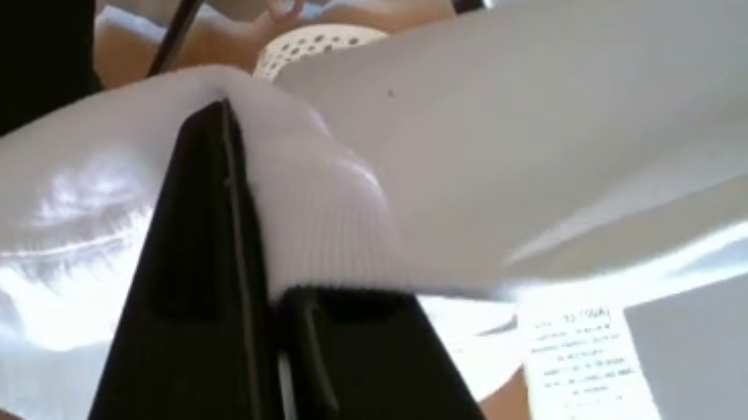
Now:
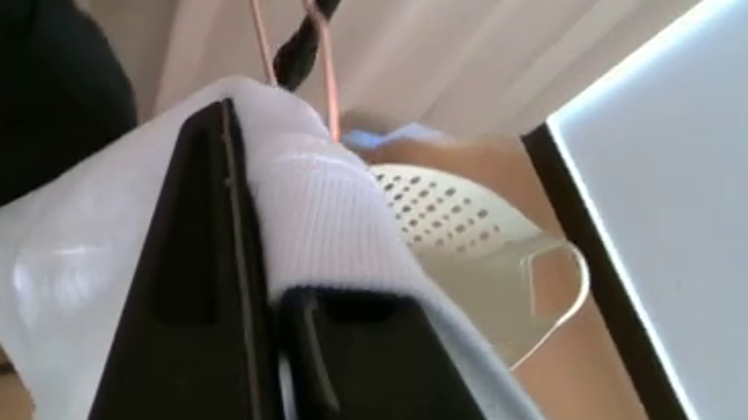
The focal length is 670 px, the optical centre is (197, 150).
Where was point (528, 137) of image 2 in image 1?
[459, 1]
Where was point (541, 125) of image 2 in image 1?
out of view
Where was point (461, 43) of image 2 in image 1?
out of view
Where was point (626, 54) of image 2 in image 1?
out of view
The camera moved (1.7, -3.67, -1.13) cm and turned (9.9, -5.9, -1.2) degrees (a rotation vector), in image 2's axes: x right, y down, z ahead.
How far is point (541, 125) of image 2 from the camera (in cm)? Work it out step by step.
Match in image 1: out of view, so can't triangulate
Estimated depth ≈ 160.5 cm
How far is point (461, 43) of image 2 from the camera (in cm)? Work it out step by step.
Match in image 1: out of view, so can't triangulate
Estimated depth ≈ 122.0 cm
